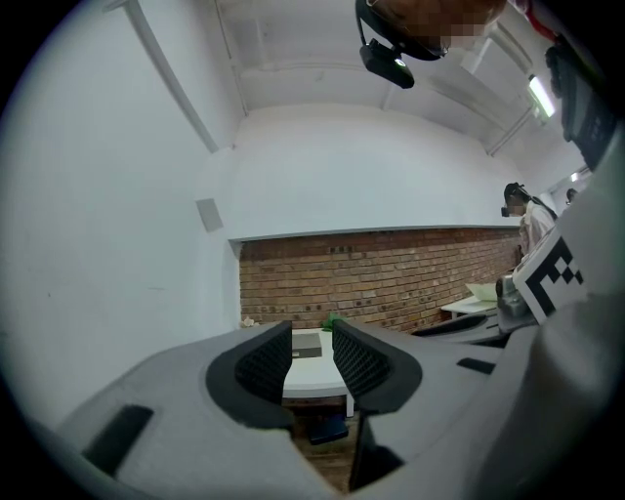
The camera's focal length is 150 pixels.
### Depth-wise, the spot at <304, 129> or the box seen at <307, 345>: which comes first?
The box seen at <307, 345>.

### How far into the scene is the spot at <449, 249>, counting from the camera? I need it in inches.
43.0 inches.

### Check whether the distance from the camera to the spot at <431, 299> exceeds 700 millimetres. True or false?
True.

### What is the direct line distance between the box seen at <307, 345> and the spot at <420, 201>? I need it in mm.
1320 millimetres.

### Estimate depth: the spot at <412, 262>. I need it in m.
1.071 metres.

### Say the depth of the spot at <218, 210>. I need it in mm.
869 millimetres.

